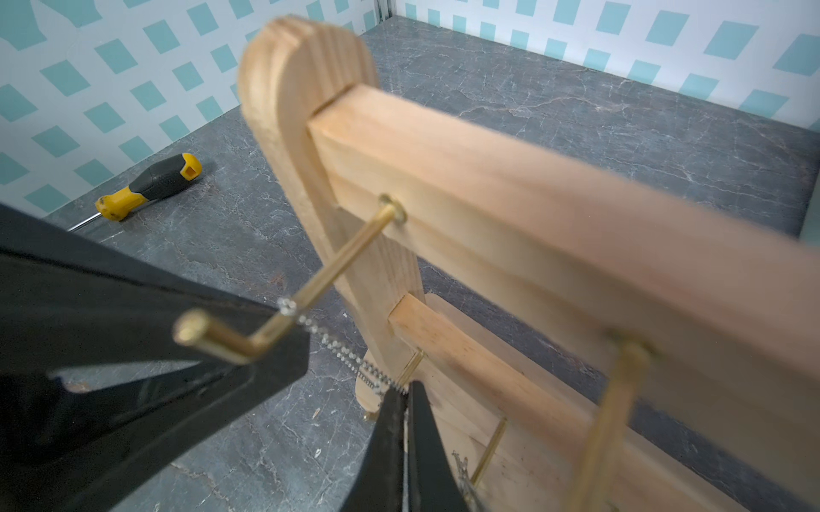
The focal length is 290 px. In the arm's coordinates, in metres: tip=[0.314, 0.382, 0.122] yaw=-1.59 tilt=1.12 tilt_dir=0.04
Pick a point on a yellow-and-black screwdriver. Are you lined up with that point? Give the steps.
Yellow-and-black screwdriver: pixel (163, 180)
Spot straight below the gripper: (425, 446)
Gap right in the picture ~ -0.282 m
Gap up in the picture ~ 0.230 m
Picture right, in the arm's axes = (cos(yaw), sin(yaw)) = (cos(-1.59), sin(-1.59)) = (-0.019, -1.000)
Picture up, in the arm's axes = (-sin(yaw), cos(yaw)) = (1.000, -0.019)
Move = gap right * picture right + gap up * picture up = -0.282 * (-0.019, -1.000) + 0.230 * (1.000, -0.019) = (0.235, 0.278) m
Goal = tip + move = (0.314, 0.382) + (0.235, 0.278) = (0.549, 0.660) m
Distance to move = sqrt(0.235**2 + 0.278**2) = 0.364 m
Lined up (within 0.02 m)? 0.364 >= 0.02, so no
